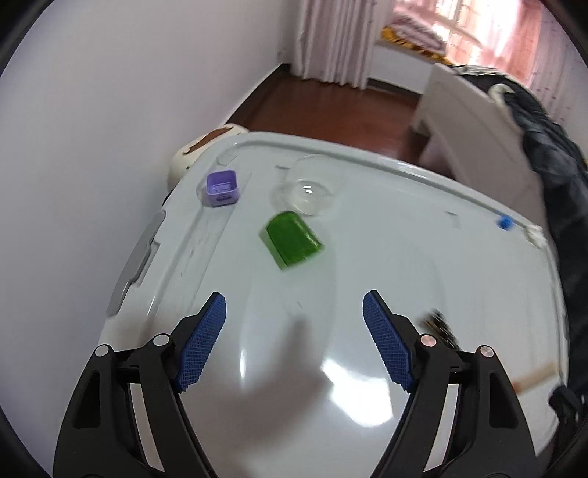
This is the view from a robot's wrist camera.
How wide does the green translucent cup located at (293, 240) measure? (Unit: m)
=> 0.041 meters
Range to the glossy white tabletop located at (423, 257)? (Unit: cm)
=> 21.1 centimeters
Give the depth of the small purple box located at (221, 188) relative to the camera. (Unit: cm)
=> 21.1 centimeters
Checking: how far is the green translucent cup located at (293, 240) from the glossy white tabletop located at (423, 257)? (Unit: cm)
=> 13.9 centimeters
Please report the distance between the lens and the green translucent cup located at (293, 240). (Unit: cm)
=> 18.8 centimeters
